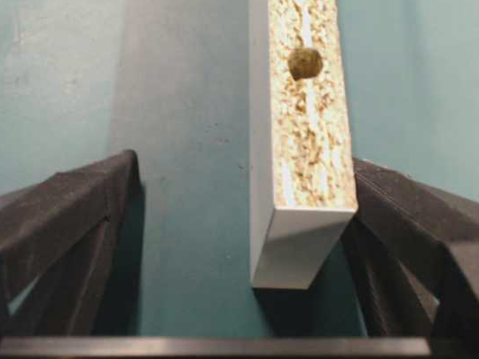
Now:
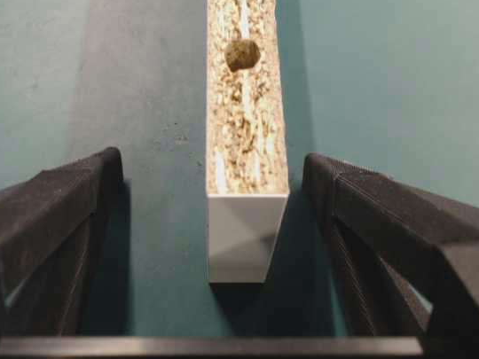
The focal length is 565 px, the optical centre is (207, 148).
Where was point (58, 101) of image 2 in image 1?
[97, 97]
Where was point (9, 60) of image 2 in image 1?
[47, 53]
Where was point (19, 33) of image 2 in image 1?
[58, 25]
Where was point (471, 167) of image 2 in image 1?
out of view
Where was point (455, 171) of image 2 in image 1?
out of view
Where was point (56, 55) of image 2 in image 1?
[95, 50]
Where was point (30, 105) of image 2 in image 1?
[69, 100]
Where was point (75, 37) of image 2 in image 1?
[115, 32]
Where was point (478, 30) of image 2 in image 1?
out of view
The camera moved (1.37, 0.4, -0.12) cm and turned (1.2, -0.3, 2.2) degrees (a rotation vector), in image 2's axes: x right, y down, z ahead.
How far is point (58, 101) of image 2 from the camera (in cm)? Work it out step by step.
Match in image 1: (97, 97)
Lens distortion: small
Without the rotation = (97, 97) rotated by (-1.2, 0.3, -2.2) degrees = (99, 113)
Parallax in x = 99 - 58 = 41 px
Pixels from centre = 99 - 207 = -108 px
Depth = (focal length · move right - pixels from centre · move ahead) / parallax = (565 · 1.37 - (-108) · (-0.12)) / 41 = (774.05 - 12.96) / 41 = 761.09 / 41 = 18.6 cm
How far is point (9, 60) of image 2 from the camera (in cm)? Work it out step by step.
Match in image 1: (47, 53)
Lens distortion: small
Without the rotation = (47, 53) rotated by (-1.2, 0.3, -2.2) degrees = (47, 71)
Parallax in x = 47 - 9 = 38 px
Pixels from centre = 47 - 207 = -160 px
Depth = (focal length · move right - pixels from centre · move ahead) / parallax = (565 · 1.37 - (-160) · (-0.12)) / 38 = (774.05 - 19.2) / 38 = 754.85 / 38 = 19.9 cm
